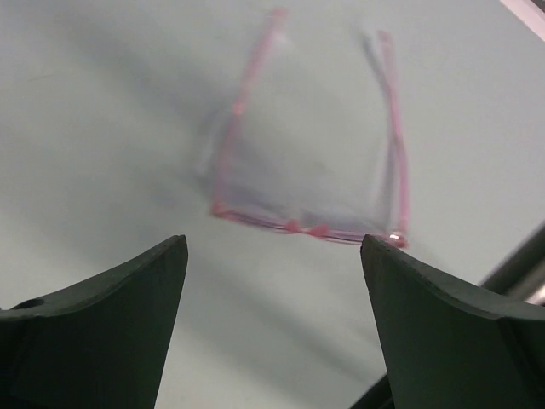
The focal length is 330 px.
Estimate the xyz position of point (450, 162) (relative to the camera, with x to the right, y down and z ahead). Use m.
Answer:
(0.133, -0.034, 0.253)

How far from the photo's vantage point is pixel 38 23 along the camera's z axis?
0.238m

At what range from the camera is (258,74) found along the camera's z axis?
0.793ft

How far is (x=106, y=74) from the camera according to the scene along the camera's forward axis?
246mm

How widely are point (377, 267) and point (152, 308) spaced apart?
0.083m

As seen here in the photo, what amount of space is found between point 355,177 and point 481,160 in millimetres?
96

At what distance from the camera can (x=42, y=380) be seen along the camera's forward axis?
6.2 cm

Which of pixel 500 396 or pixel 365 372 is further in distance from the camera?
pixel 365 372

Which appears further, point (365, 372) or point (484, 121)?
point (365, 372)

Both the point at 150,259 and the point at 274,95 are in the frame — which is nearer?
the point at 150,259

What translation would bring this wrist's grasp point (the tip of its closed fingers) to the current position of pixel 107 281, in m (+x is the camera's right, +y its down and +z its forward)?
(-0.047, 0.004, -0.056)

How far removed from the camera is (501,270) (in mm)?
276

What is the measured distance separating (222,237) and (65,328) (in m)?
0.214

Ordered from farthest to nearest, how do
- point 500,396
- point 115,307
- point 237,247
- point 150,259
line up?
point 237,247 → point 150,259 → point 115,307 → point 500,396

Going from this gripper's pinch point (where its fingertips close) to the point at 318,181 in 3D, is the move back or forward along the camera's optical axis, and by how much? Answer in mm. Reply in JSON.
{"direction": "forward", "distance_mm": 112}

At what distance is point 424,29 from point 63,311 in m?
0.261

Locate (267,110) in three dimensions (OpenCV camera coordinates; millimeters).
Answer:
(-6, -72, 249)

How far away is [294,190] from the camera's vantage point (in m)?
0.265

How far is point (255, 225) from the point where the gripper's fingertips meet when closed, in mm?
126

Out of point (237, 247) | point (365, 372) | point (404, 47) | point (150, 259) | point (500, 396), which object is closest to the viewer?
point (500, 396)

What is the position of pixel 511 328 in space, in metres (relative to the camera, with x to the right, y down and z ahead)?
(0.039, 0.020, 0.055)

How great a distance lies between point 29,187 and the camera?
0.274 m

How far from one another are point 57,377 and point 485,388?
85 millimetres

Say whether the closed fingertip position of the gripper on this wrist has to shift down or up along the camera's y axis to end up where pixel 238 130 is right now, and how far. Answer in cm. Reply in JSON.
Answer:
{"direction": "up", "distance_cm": 7.4}

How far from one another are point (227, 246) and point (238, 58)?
0.483ft

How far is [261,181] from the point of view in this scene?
0.264 m

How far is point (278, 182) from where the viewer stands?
264 mm
